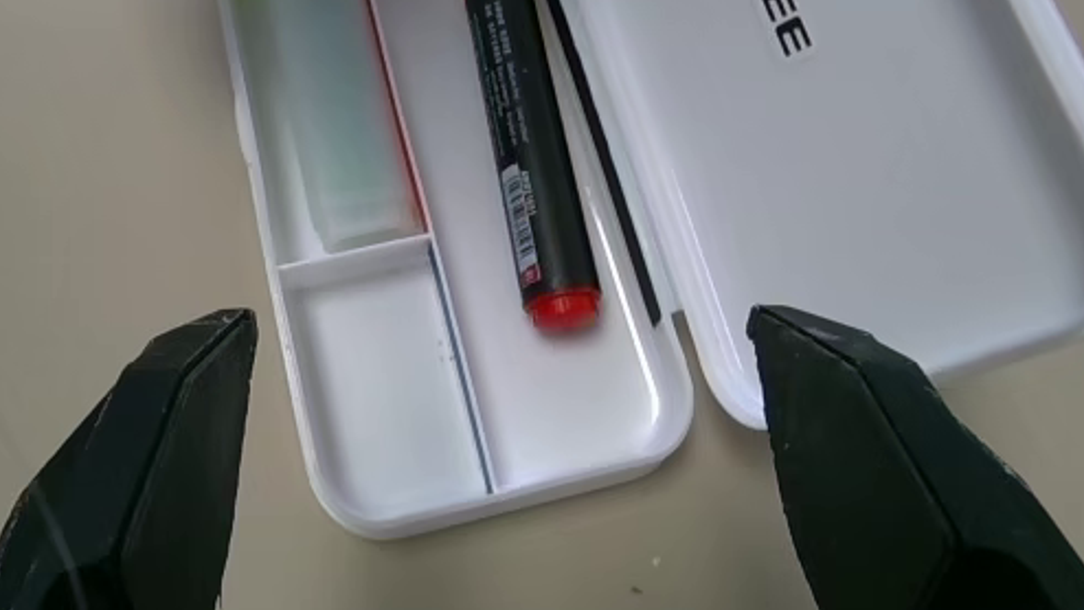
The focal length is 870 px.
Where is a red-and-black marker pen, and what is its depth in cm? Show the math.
Position in the image: (523, 108)
Edge pixels: (487, 117), (556, 102)
Size in pixels = √((556 − 487)² + (117 − 102)²) = 71 px
Actual size ≈ 1.7 cm
Distance = focal length × actual size ÷ size in pixels = 870 × 1.7 ÷ 71 = 20.8 cm
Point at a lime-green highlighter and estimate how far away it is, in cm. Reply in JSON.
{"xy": [312, 31], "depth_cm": 22.3}
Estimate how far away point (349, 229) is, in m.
0.212
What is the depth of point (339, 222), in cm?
21.3
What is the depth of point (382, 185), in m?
0.215
